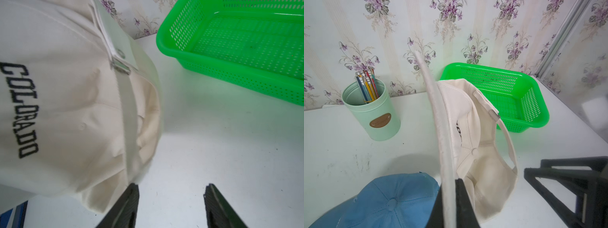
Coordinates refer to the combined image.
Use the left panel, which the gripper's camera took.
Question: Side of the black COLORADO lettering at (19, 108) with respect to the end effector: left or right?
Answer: I'd say left.

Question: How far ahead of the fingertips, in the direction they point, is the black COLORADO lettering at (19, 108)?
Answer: Still 5.2 cm.

